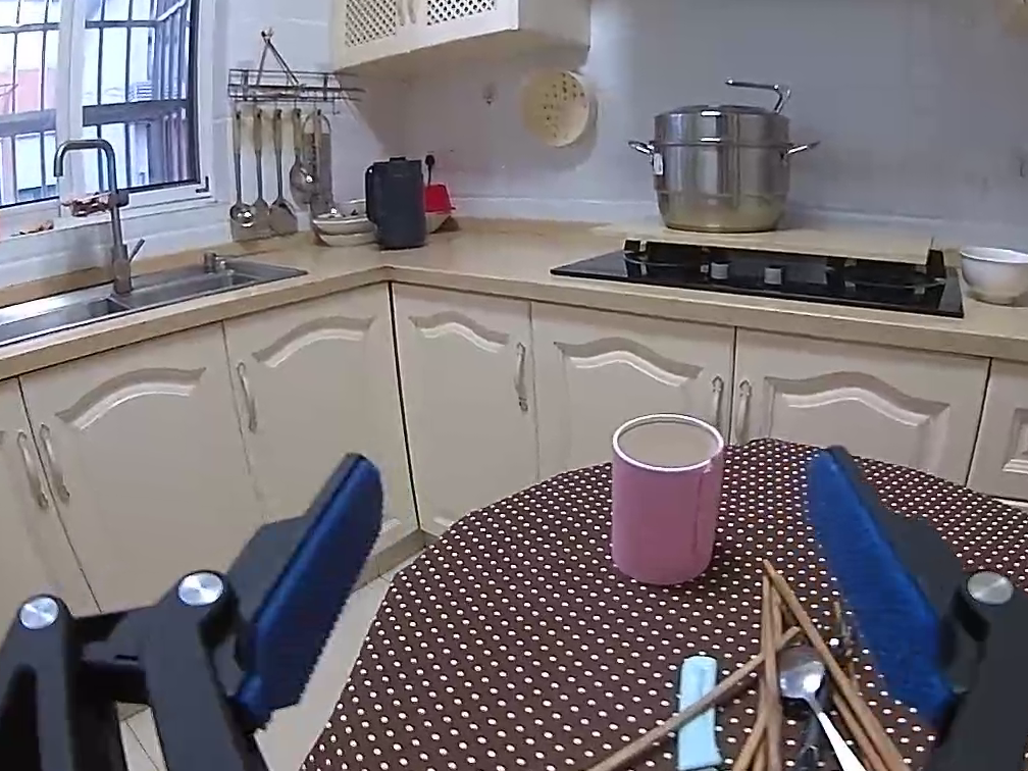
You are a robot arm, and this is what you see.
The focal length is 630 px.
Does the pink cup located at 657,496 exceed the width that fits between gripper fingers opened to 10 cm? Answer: No
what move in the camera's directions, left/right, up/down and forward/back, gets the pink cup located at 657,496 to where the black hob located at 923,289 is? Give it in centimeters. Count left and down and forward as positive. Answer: -55.2, -14.8, 60.5
